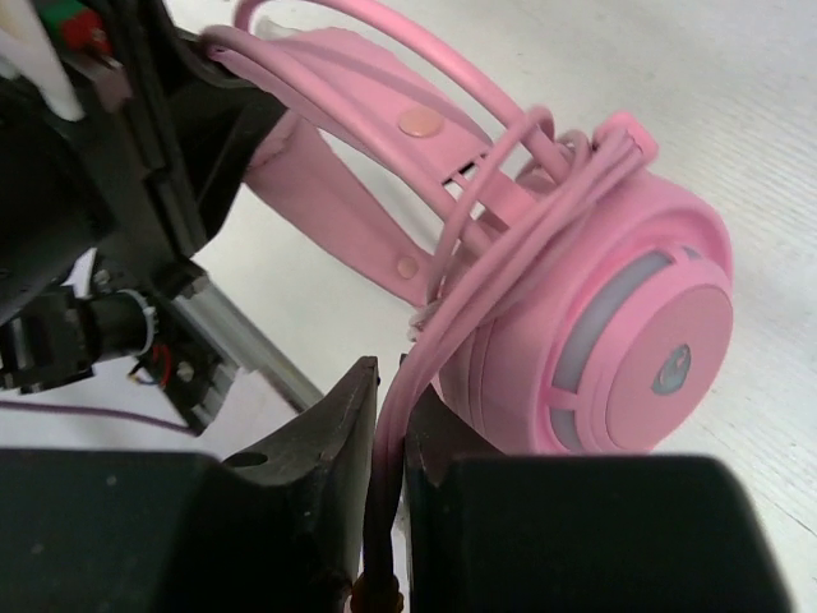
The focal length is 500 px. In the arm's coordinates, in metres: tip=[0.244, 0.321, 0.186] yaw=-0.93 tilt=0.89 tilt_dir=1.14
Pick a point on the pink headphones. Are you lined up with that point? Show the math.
Pink headphones: at (575, 322)
Going straight down, the gripper lands at: (546, 310)
Offset right in the image: about 0.051 m
Offset up in the image: about 0.017 m, ignoring height (the point only appears below the landing spot because of the viewpoint)
Image right, in the arm's axes = (cos(yaw), sin(yaw)) = (cos(-0.93), sin(-0.93)) = (0.598, -0.802)
Image up, in the arm's axes = (-sin(yaw), cos(yaw)) = (0.802, 0.598)
Move = offset right * image right + offset up * image up = 0.051 * (0.598, -0.802) + 0.017 * (0.802, 0.598) = (0.044, -0.031) m
Target = tip + move = (0.244, 0.321) + (0.044, -0.031) = (0.288, 0.290) m
Length of the move = sqrt(0.044^2 + (-0.031)^2) = 0.054 m
Lined up (within 0.02 m)? 0.054 >= 0.02, so no
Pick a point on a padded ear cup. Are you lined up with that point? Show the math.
Padded ear cup: at (605, 358)
Going straight down, the gripper lands at: (546, 310)
Offset right in the image: about 0.058 m
Offset up in the image: about 0.006 m, ignoring height (the point only appears below the landing spot because of the viewpoint)
Image right, in the arm's axes = (cos(yaw), sin(yaw)) = (cos(-0.93), sin(-0.93)) = (0.598, -0.802)
Image up, in the arm's axes = (-sin(yaw), cos(yaw)) = (0.802, 0.598)
Move = offset right * image right + offset up * image up = 0.058 * (0.598, -0.802) + 0.006 * (0.802, 0.598) = (0.039, -0.043) m
Target = tip + move = (0.244, 0.321) + (0.039, -0.043) = (0.283, 0.278) m
Length of the move = sqrt(0.039^2 + (-0.043)^2) = 0.058 m
Lined up (within 0.02 m)? 0.058 >= 0.02, so no
